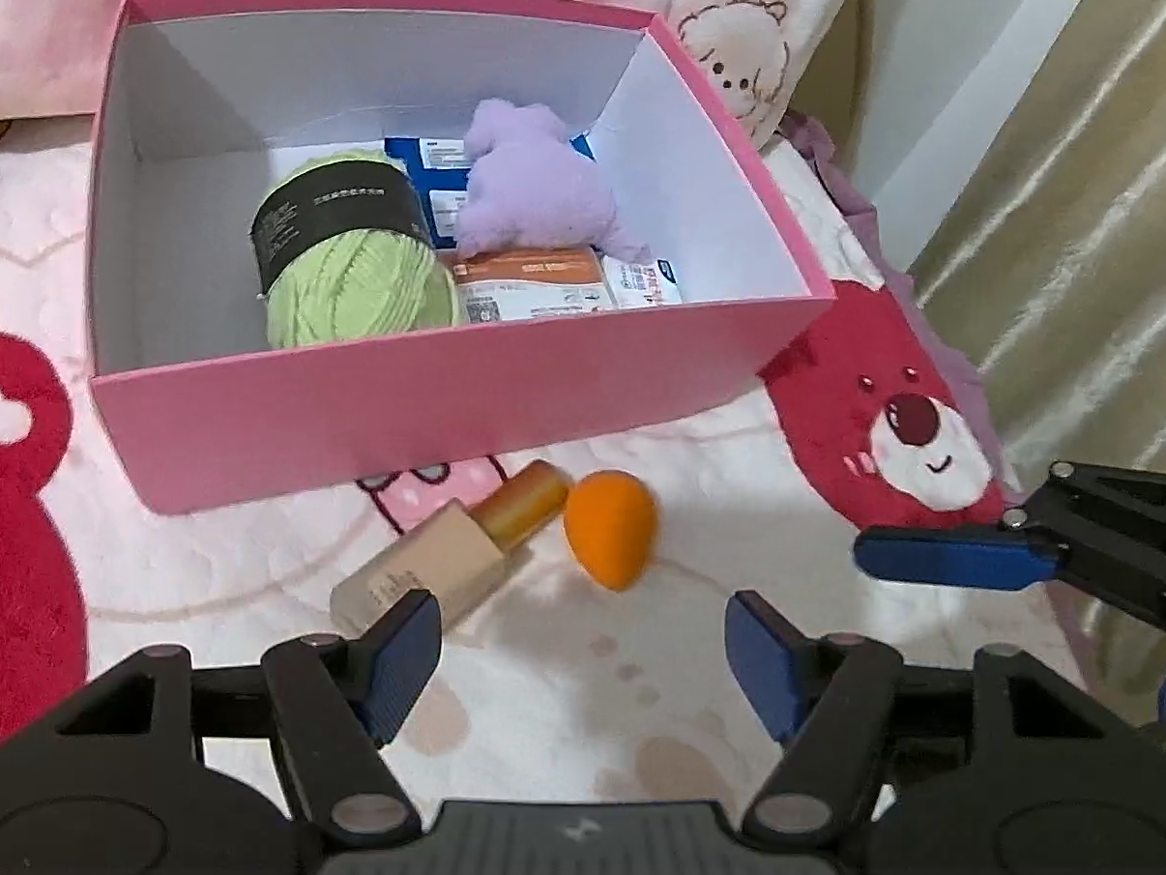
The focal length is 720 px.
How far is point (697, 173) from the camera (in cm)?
35.6
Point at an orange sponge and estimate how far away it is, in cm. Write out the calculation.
Location: (614, 526)
Edges: (593, 581), (626, 473)
Size in the image = sqrt((626 - 593)^2 + (581 - 473)^2) = 113 px
Physical size ≈ 4.8 cm
Distance from the camera = focal length * physical size / size in the image = 720 * 4.8 / 113 = 30.6 cm
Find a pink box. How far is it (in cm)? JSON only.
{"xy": [425, 411], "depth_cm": 25.7}
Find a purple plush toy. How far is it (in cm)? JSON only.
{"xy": [530, 189], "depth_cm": 33.5}
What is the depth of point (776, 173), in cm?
51.1
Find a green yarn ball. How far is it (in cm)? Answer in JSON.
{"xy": [352, 265], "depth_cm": 25.6}
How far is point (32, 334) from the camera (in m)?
0.265
